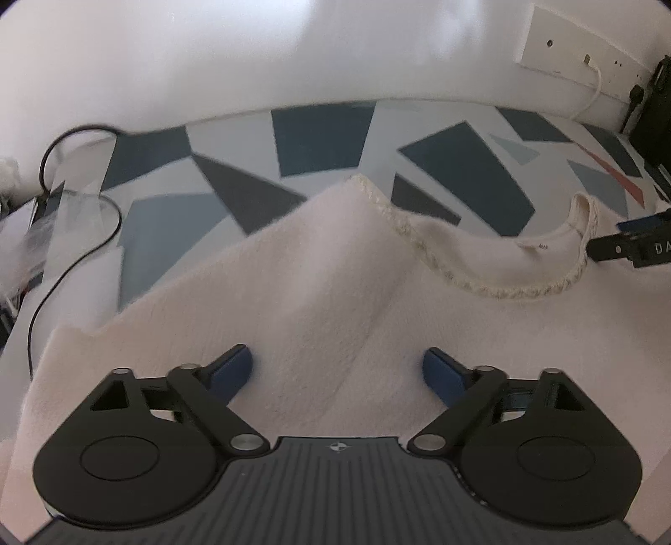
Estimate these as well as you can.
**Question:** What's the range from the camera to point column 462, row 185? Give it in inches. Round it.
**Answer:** About 9 in

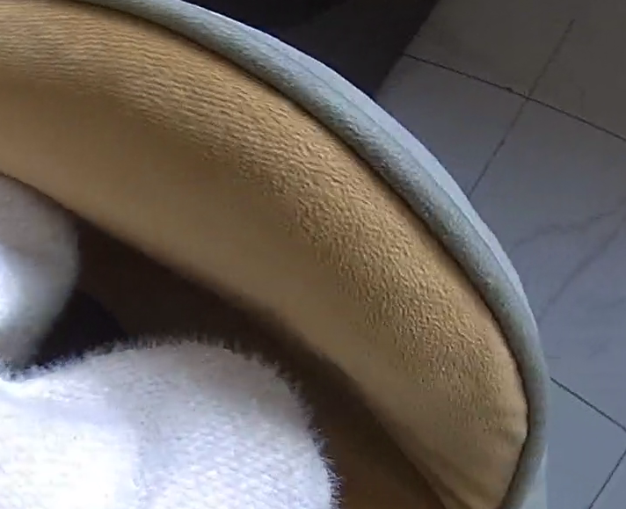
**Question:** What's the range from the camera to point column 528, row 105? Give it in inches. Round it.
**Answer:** About 31 in

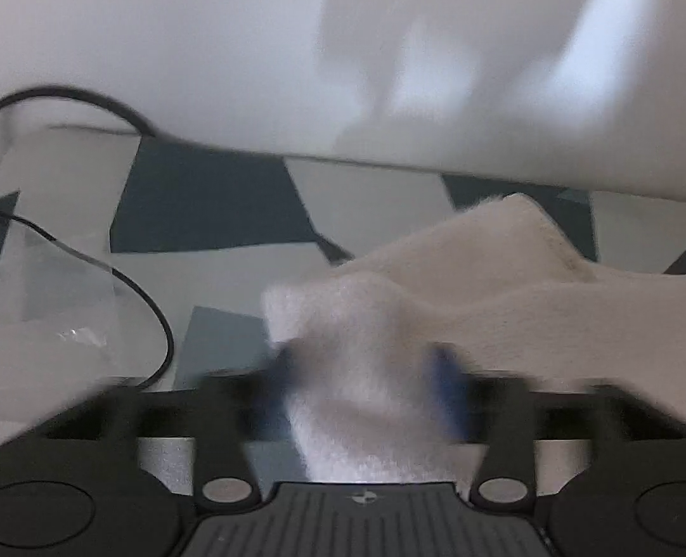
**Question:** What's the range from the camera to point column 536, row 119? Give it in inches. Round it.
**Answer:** About 10 in

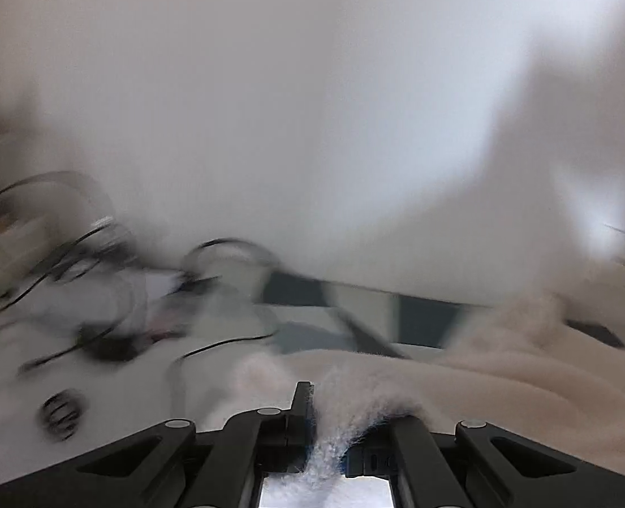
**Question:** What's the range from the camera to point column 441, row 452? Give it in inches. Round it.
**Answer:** About 3 in

